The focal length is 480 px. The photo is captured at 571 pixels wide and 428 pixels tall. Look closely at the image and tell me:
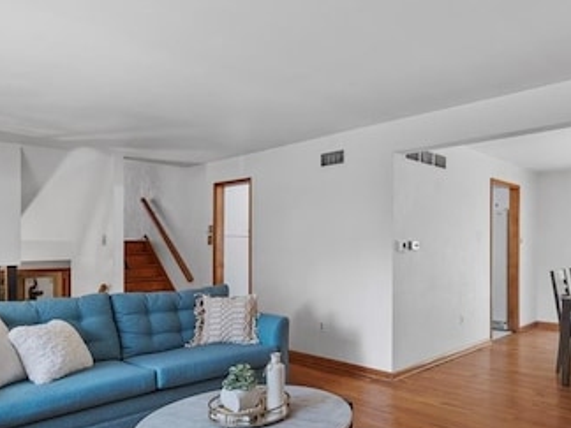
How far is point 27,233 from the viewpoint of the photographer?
6.69 metres

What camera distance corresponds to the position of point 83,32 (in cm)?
283

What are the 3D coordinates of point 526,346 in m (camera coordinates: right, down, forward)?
(2.93, 1.61, 5.30)

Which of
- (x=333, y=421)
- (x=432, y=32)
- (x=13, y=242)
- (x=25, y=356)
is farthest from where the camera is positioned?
(x=13, y=242)

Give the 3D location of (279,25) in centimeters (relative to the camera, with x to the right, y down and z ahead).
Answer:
(0, -95, 257)

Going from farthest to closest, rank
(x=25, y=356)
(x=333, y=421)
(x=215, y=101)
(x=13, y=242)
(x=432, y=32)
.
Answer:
(x=13, y=242), (x=215, y=101), (x=25, y=356), (x=432, y=32), (x=333, y=421)

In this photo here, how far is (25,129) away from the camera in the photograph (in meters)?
5.18

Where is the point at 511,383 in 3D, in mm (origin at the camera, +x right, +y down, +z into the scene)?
(2025, 1515, 3899)

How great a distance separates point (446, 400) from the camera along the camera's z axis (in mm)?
3557

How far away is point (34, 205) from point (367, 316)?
14.6 feet

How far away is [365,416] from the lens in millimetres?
3323

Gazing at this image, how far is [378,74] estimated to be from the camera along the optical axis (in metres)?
3.16

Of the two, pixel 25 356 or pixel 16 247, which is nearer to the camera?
pixel 25 356

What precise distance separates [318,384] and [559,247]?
14.6 feet

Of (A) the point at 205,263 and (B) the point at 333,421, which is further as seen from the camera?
(A) the point at 205,263

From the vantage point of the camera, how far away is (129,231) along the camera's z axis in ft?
25.6

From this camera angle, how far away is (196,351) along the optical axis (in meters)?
3.60

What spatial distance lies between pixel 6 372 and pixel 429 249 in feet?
11.4

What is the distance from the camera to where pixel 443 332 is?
4.79 metres

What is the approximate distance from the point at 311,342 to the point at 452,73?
3.12m

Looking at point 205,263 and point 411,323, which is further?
point 205,263

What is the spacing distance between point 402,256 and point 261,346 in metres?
1.54

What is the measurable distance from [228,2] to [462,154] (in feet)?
11.9
